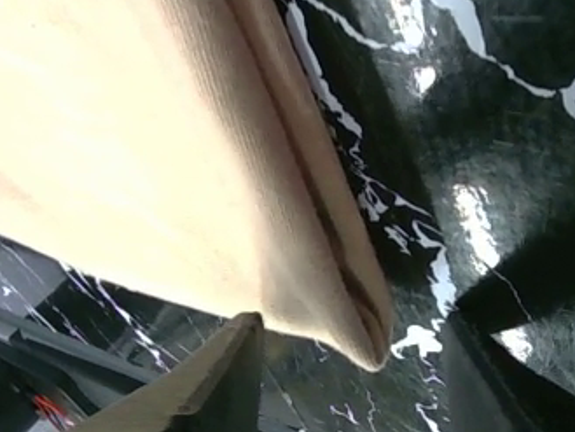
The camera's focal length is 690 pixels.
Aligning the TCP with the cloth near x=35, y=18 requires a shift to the left.
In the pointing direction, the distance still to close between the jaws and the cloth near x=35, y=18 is 3.9 centimeters.
